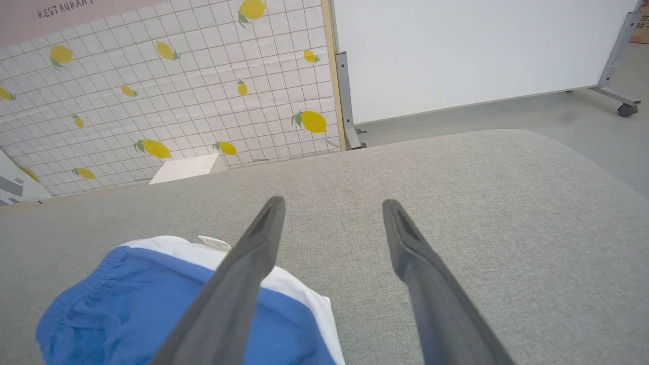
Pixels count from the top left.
Q: Is the spot at (525, 82) nearer the camera than the spot at (223, 52) is? (yes/no)
A: No.
Q: Looking at this photo, what's the depth of the spot at (211, 166)?
A: Roughly 34.2 inches from the viewpoint.
Q: Estimate how far from the lens the spot at (508, 136) is.
A: The depth is 15.4 inches.
Q: How distant is the spot at (525, 82) from the spot at (211, 166)?
A: They're about 50.4 inches apart.
Q: Taking depth into account, what's the distance between the spot at (155, 112) and the spot at (327, 241)?
A: approx 33.5 inches
Q: Quick one: the spot at (155, 112) nearer the lens than the spot at (327, 241)? (yes/no)
A: No.
